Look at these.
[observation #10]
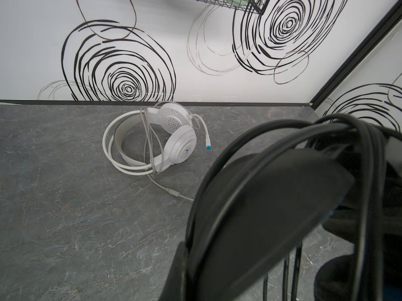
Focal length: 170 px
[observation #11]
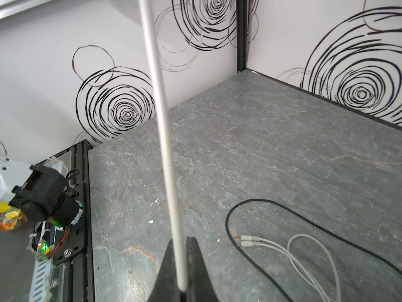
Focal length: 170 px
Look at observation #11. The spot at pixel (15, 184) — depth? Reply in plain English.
Somewhere near 10.3 inches.
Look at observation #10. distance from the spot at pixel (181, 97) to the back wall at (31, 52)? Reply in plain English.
approx 15.9 inches
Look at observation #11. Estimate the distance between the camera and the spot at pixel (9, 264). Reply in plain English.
Approximately 13.3 inches.
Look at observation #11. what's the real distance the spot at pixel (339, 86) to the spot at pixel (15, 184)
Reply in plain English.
It comes to 31.5 inches.
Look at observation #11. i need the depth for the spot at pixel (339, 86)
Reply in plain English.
20.8 inches from the camera.
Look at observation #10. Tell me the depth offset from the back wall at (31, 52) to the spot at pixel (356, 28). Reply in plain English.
It's 5.9 inches farther away.
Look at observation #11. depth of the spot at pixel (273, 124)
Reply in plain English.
Looks like 19.6 inches.
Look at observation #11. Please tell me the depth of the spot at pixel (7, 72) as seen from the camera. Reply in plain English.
Roughly 16.0 inches.
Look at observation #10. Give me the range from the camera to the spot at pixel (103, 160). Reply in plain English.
I'd estimate 15.7 inches.
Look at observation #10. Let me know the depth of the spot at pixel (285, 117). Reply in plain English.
Approximately 25.6 inches.
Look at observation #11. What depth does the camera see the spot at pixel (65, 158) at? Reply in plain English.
Looks like 21.8 inches.
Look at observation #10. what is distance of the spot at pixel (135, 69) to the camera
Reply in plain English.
The camera is 19.4 inches from the spot at pixel (135, 69).
